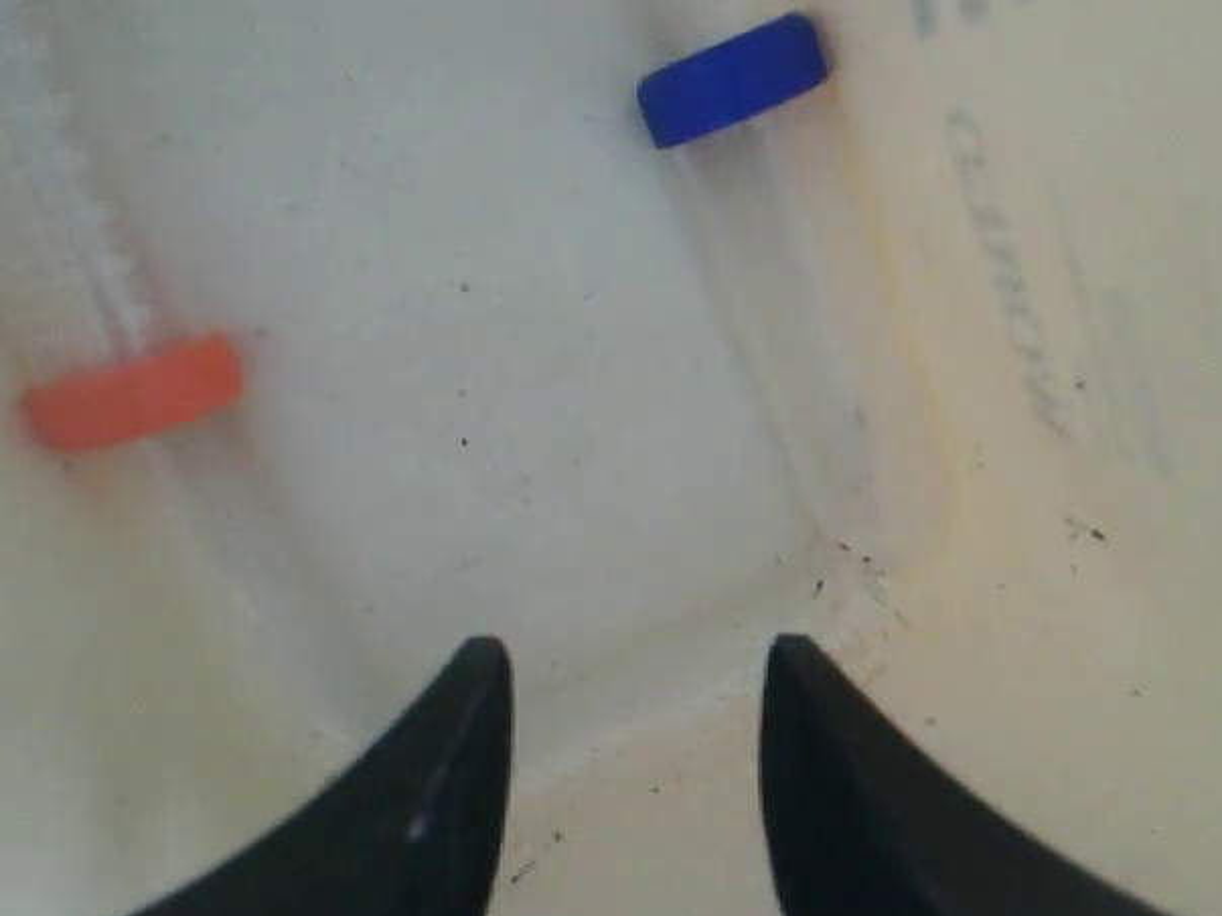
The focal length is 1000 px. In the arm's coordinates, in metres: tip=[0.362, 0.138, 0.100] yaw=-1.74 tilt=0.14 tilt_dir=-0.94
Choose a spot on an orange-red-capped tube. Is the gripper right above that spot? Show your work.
Orange-red-capped tube: at (132, 392)
Where the gripper would land: (591, 480)
Error right in the image ~ -0.085 m
Error up in the image ~ 0.022 m
Image right, in the arm's axes = (cos(yaw), sin(yaw)) = (cos(-1.74), sin(-1.74)) = (-0.168, -0.986)
Image up, in the arm's axes = (-sin(yaw), cos(yaw)) = (0.986, -0.168)
Move = error right * image right + error up * image up = -0.085 * (-0.168, -0.986) + 0.022 * (0.986, -0.168) = (0.036, 0.080) m
Target = tip + move = (0.362, 0.138) + (0.036, 0.080) = (0.398, 0.218) m
Distance to move = sqrt(0.036**2 + 0.080**2) = 0.088 m
Lined up (within 0.02 m)? 0.088 >= 0.02, so no
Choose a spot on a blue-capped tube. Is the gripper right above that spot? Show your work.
Blue-capped tube: at (734, 78)
Where the gripper would land: (591, 480)
Error right in the image ~ 0.023 m
Error up in the image ~ 0.080 m
Image right, in the arm's axes = (cos(yaw), sin(yaw)) = (cos(-1.74), sin(-1.74)) = (-0.168, -0.986)
Image up, in the arm's axes = (-sin(yaw), cos(yaw)) = (0.986, -0.168)
Move = error right * image right + error up * image up = 0.023 * (-0.168, -0.986) + 0.080 * (0.986, -0.168) = (0.075, -0.036) m
Target = tip + move = (0.362, 0.138) + (0.075, -0.036) = (0.437, 0.102) m
Distance to move = sqrt(0.075**2 + (-0.036)**2) = 0.083 m
Lined up (within 0.02 m)? 0.083 >= 0.02, so no
